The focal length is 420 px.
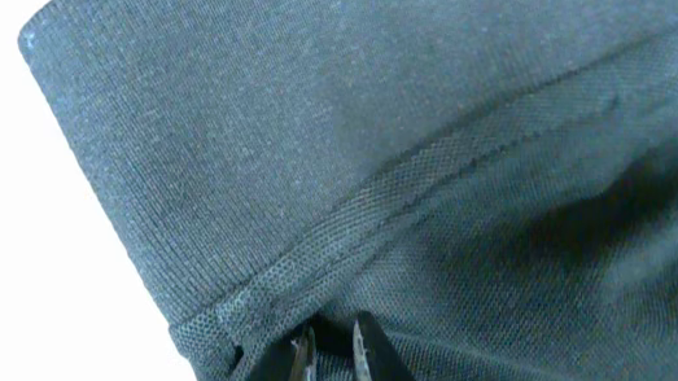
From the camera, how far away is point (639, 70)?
0.368 ft

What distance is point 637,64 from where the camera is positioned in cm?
11.2

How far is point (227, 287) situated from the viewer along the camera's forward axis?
0.089 m

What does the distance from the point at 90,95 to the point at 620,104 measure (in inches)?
5.09

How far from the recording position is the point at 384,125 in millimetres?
100

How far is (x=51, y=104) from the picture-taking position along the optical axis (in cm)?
8.5

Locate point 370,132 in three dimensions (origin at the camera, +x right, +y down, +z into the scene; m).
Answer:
(0.007, -0.014, 0.099)

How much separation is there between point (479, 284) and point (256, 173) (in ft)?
0.198

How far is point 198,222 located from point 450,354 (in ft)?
0.217

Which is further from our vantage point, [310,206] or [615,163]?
[615,163]

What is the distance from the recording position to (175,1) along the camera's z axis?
8.9 centimetres

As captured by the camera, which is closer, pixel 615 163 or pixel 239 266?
pixel 239 266

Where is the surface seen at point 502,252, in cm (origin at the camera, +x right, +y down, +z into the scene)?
(4.1, 1.6, 10.7)

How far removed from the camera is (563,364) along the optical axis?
0.347 feet

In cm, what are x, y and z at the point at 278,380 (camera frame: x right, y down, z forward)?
(-0.9, 2.9, 6.5)

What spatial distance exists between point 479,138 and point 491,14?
32mm

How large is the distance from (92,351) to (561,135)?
126mm

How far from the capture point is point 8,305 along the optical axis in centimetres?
9.3

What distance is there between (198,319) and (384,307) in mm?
41

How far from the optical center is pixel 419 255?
4.00 inches
